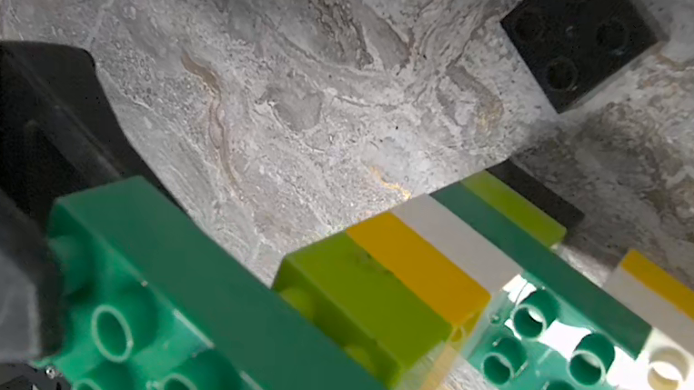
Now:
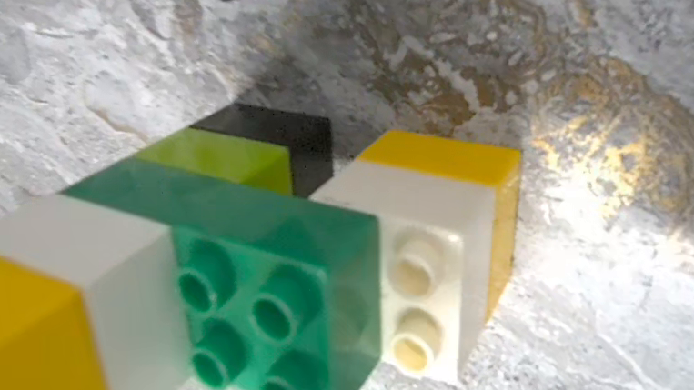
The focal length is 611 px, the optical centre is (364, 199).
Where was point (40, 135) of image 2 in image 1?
[304, 174]
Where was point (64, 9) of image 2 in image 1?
[370, 85]
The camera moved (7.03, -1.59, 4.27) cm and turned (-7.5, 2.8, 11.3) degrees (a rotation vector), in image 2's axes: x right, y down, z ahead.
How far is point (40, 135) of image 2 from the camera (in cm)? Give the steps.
In image 1: (304, 174)
Lens distortion: small
Without the rotation = (304, 174) rotated by (7.5, -2.8, -11.3) degrees = (261, 109)
Shift in x = 261 - 40 = 221 px
Pixels from centre = 261 - 364 = -103 px
Depth = (focal length · move right - pixels from centre · move ahead) / shift = (611 · 7.03 - (-103) · 4.27) / 221 = (4295.33 - (-439.81)) / 221 = 4735.14 / 221 = 21.4 cm
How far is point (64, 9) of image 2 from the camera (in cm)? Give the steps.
In image 1: (370, 85)
Lens distortion: small, but non-square pixels can throw off triangulation
Depth ≈ 18.3 cm
